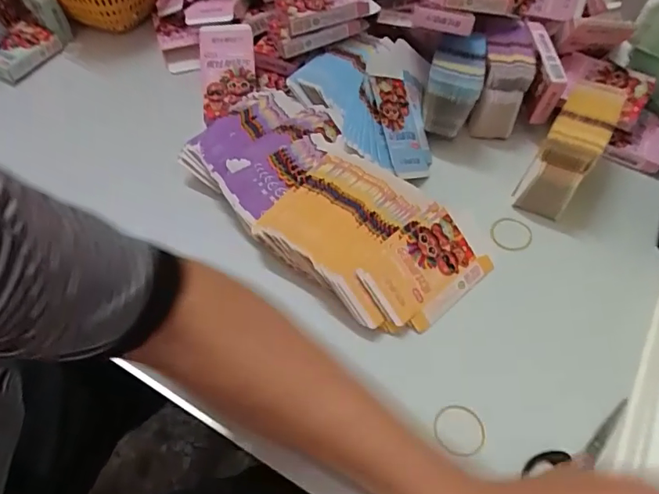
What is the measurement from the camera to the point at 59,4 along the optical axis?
0.70 metres

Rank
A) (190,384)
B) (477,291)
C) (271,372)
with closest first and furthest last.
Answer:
(271,372), (190,384), (477,291)

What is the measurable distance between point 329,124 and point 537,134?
0.27 meters

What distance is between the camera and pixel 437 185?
1.989ft

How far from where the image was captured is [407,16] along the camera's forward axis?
0.66 meters

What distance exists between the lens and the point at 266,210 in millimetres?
534

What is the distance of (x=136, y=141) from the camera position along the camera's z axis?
2.241 feet

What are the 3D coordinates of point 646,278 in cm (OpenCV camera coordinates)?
(32.9, 3.3, 53.6)

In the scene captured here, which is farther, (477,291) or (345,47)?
(345,47)

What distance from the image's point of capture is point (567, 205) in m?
0.57

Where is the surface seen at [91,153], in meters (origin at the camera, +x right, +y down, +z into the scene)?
(-0.324, -0.128, 0.703)

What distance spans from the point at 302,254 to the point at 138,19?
49.8 cm

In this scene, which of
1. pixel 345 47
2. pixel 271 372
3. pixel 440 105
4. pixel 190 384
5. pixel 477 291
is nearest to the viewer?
pixel 271 372

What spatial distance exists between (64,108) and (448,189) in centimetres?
51.5

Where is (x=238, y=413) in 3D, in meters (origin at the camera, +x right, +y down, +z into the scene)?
(-0.057, 0.104, 0.322)

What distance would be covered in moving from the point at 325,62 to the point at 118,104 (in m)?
0.28

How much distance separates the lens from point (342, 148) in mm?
573

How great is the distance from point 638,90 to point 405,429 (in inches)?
20.71

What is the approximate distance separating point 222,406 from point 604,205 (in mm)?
497

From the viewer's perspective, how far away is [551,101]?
605 millimetres

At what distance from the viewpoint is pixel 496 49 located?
0.62 m

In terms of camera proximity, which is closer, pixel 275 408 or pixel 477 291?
pixel 275 408

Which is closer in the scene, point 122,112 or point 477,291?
point 477,291
